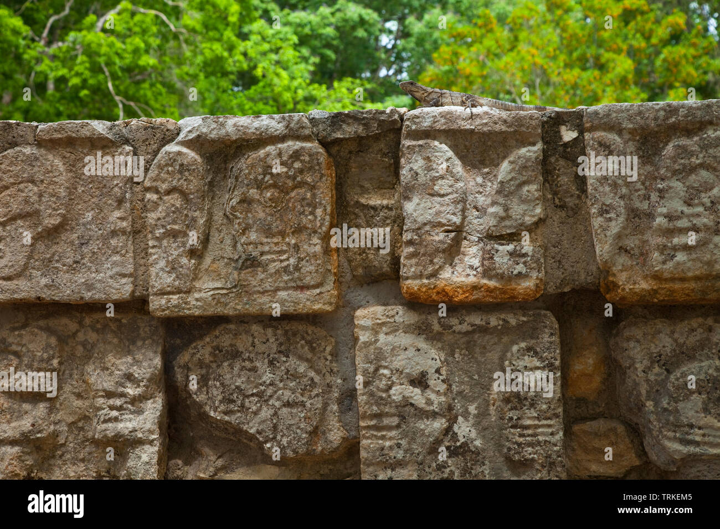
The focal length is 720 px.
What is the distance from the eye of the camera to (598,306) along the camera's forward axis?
2.89 metres

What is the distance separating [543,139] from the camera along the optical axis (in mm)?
2760

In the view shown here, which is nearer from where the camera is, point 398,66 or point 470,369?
point 470,369

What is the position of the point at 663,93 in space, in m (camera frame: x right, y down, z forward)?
(4.52, -2.55, 10.71)

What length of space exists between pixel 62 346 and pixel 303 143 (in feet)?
4.23

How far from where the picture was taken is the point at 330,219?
2750 mm

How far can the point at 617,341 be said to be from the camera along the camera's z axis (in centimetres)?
281

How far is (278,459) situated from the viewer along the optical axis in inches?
111

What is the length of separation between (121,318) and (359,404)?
3.41 feet

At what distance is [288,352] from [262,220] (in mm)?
537

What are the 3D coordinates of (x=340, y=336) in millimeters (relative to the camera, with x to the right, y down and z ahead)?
(-79, 290, 2885)

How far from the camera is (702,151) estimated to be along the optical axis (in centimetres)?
259

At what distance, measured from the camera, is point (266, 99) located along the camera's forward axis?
37.3 feet

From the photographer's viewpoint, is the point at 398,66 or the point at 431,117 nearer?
the point at 431,117

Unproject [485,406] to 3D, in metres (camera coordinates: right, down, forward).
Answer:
(0.47, 0.53, 2.70)

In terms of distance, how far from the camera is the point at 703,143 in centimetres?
259

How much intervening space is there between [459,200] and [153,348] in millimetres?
1347

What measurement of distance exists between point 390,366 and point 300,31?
1073cm

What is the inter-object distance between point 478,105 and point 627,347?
1273 mm

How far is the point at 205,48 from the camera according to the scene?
1009cm
